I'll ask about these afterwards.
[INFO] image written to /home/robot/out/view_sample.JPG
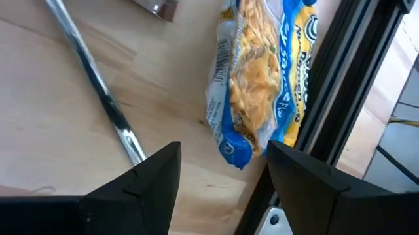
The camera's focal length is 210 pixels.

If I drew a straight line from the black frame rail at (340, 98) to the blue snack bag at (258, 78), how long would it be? approximately 15.1 centimetres
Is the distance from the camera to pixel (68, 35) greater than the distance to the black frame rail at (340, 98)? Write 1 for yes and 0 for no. 0
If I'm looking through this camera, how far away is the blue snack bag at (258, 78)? approximately 11.5 centimetres
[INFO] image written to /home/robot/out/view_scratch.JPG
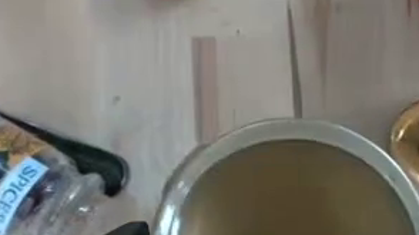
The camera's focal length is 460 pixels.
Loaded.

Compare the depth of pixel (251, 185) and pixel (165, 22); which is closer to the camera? pixel (251, 185)
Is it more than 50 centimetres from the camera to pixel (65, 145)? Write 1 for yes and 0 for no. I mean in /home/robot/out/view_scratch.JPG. 0
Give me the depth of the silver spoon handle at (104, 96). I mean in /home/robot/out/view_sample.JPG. approximately 12.9 centimetres
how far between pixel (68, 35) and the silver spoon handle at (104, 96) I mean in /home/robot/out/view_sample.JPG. approximately 3.7 centimetres
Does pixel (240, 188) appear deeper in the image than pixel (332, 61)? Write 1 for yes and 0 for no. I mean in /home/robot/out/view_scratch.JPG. 0
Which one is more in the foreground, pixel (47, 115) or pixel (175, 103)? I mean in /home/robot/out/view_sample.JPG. pixel (47, 115)
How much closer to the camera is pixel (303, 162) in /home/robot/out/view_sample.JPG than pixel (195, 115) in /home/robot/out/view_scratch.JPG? 12.7 centimetres
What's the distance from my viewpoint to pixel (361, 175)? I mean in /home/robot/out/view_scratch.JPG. approximately 9.2 centimetres
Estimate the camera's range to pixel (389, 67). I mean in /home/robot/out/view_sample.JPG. approximately 25.3 centimetres
